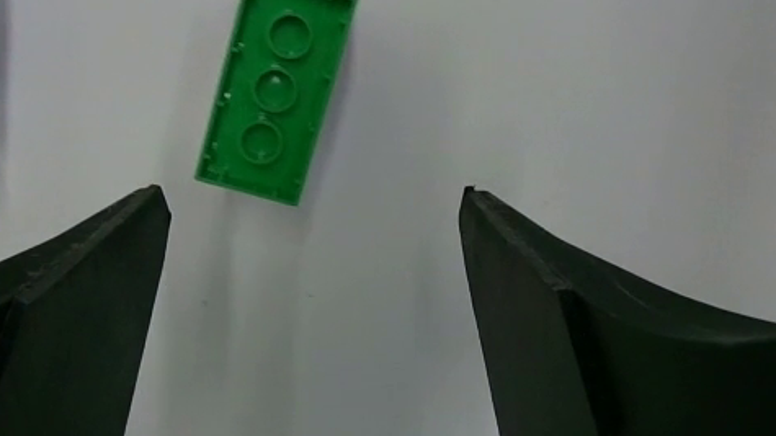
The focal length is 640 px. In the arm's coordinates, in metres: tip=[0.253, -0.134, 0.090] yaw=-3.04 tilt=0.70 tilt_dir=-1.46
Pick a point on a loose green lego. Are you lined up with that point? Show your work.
Loose green lego: pixel (278, 82)
Spot straight below the gripper: (318, 167)
Offset right in the image ≈ -0.011 m
Offset up in the image ≈ 0.024 m
Image right, in the arm's axes = (cos(yaw), sin(yaw)) = (cos(-3.04), sin(-3.04)) = (-0.995, -0.101)
Image up, in the arm's axes = (-sin(yaw), cos(yaw)) = (0.101, -0.995)
Move = offset right × image right + offset up × image up = -0.011 × (-0.995, -0.101) + 0.024 × (0.101, -0.995) = (0.013, -0.023) m
New position = tip + move = (0.253, -0.134) + (0.013, -0.023) = (0.266, -0.157) m
Length of the move = √(0.013² + (-0.023)²) = 0.026 m
Lined up (within 0.02 m)? 0.026 ≥ 0.02, so no
